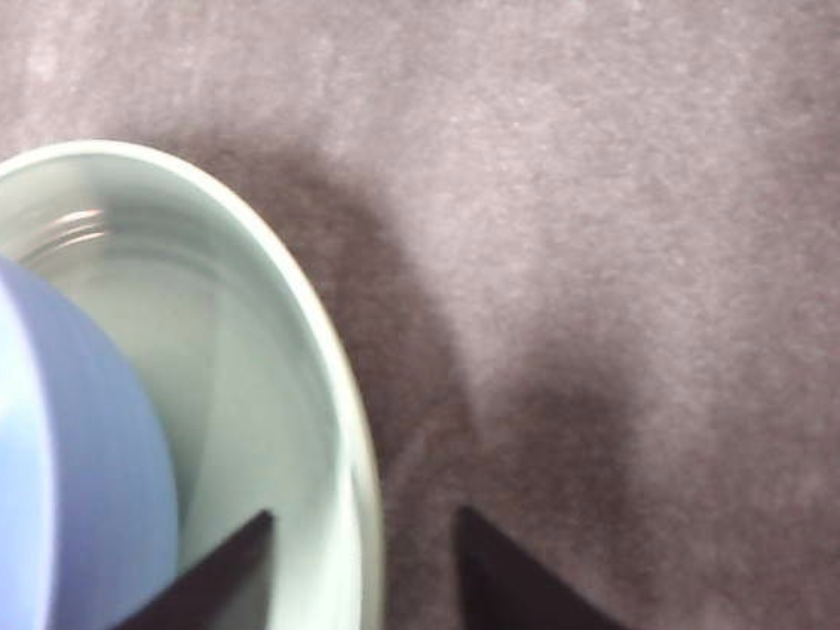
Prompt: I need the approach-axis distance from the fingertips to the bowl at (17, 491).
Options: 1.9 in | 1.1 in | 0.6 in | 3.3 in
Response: 1.9 in

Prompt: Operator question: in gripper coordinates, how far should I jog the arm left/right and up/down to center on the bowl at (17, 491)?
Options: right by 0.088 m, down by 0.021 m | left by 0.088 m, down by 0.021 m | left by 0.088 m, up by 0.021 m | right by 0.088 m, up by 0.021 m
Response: left by 0.088 m, down by 0.021 m

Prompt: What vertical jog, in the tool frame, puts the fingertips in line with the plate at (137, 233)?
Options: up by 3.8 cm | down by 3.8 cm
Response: up by 3.8 cm

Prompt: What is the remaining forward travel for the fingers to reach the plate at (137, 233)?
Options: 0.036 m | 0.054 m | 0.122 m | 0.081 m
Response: 0.081 m

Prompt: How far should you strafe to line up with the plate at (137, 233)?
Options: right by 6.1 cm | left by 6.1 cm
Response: left by 6.1 cm

